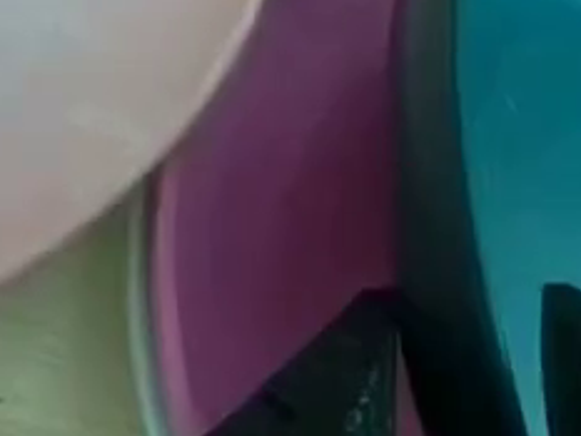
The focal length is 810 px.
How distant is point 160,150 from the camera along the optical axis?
0.116m

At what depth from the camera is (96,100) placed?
126mm

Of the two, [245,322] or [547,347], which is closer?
[547,347]

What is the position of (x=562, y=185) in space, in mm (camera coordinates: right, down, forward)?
(57, -7, 163)

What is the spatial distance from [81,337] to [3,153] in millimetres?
42

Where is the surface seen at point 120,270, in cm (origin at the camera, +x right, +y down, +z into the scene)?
(-3.1, 1.0, 15.7)

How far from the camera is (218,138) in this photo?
5.48 inches

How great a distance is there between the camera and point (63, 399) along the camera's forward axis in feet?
0.483

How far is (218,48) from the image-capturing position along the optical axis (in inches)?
4.80

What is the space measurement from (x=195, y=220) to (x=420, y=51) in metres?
0.052

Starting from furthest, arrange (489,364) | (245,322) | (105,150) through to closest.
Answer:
(245,322)
(105,150)
(489,364)

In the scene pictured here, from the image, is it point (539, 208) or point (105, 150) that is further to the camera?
point (539, 208)

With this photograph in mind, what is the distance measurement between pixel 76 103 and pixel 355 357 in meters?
0.067

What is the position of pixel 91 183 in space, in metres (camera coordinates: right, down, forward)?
(-0.027, -0.005, 0.116)

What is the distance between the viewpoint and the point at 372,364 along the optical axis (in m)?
0.080

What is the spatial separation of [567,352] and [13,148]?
3.26 inches

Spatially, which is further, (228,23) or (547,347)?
(228,23)

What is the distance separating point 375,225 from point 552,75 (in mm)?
51

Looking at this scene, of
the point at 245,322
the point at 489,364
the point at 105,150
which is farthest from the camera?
the point at 245,322

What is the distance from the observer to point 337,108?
0.532 ft

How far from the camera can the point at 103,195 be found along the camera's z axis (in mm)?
114

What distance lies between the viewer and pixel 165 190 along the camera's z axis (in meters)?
0.130

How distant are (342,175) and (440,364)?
7.3 cm
